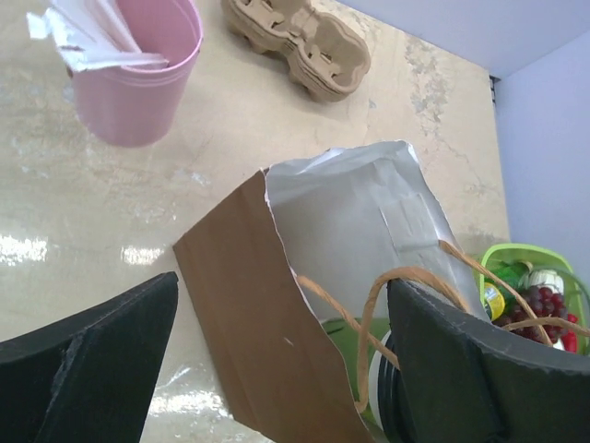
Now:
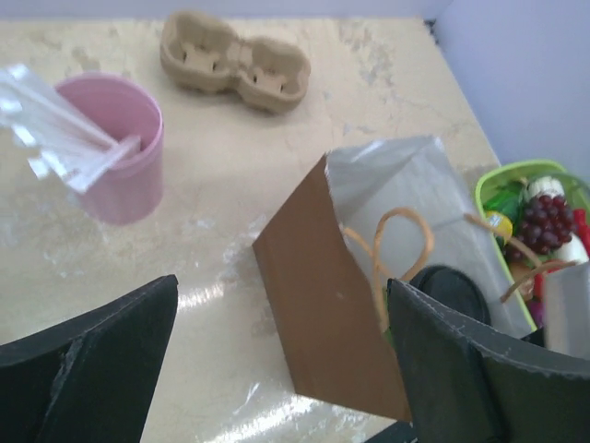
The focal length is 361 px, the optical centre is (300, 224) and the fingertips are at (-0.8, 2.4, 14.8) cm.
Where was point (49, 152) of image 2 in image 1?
[57, 15]
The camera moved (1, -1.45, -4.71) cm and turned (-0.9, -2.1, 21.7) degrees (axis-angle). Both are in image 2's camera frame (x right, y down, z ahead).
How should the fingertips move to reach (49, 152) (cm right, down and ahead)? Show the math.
Same point in image 1: (57, 15)
Lens distortion: small
With the camera's turn undone = (57, 15) rotated by (0.9, 2.1, -21.7) degrees = (15, 114)
Disparity in y = 114 - 152 = -38 px
Pixels from centre = 114 - 224 = -110 px
Depth = (focal length * move down - pixels from centre * move ahead) / disparity = (361 * (-1.45) - (-110) * (-4.71)) / (-38) = (-523.45 - 518.1) / (-38) = -1041.55 / (-38) = 27.4 cm
Right of the camera ≈ -19.4 cm
Down from the camera ≈ -5.5 cm
Offset = (right, down, depth) - fingertips = (-19.4, -5.5, 27.4) - (-0.8, 2.4, 14.8) = (-18.6, -7.9, 12.6) cm
Between the fingers? no
